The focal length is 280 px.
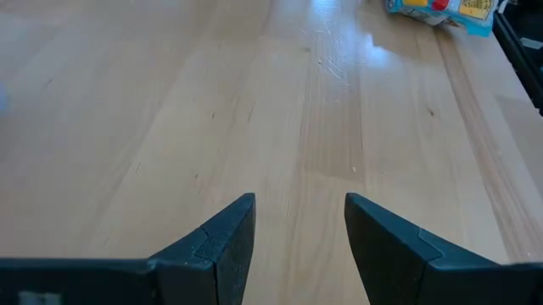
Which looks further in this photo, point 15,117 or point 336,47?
point 336,47

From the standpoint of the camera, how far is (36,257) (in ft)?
0.409

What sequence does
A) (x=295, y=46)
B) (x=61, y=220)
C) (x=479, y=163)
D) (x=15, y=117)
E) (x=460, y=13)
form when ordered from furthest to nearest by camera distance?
(x=460, y=13), (x=295, y=46), (x=479, y=163), (x=15, y=117), (x=61, y=220)

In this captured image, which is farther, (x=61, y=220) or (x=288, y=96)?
(x=288, y=96)

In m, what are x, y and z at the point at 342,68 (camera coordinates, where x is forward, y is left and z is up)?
(0.244, -0.061, 0.077)

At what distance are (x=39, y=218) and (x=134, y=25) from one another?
0.537ft

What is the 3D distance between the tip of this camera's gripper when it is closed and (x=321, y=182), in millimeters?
67

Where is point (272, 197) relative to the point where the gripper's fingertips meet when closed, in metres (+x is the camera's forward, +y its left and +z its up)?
(0.051, 0.011, -0.006)

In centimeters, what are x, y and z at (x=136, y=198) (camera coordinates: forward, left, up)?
(14.5, 7.3, -2.3)

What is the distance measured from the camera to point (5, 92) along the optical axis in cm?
16.4

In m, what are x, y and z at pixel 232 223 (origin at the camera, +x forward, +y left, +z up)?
(0.077, 0.012, -0.019)

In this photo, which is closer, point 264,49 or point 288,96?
point 288,96

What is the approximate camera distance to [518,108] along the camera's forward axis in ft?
0.861

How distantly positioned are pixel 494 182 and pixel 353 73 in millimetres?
138

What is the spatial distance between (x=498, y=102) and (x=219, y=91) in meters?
0.264

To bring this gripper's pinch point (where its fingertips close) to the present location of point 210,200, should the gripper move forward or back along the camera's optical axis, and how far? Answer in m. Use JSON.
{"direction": "forward", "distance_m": 0.043}

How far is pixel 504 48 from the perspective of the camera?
33.4cm

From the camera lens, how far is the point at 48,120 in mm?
160

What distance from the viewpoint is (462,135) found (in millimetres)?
225

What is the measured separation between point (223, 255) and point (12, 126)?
0.168 m

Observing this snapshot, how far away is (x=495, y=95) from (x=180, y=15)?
0.308 m

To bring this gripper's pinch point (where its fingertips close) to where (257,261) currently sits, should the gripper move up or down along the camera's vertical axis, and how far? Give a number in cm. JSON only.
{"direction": "down", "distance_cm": 3.5}

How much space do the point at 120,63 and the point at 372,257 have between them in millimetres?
205

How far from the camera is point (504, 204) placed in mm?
193

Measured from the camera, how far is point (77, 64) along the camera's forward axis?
0.188 m

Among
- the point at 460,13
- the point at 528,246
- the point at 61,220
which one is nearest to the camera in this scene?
the point at 61,220

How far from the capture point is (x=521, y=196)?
0.200 metres
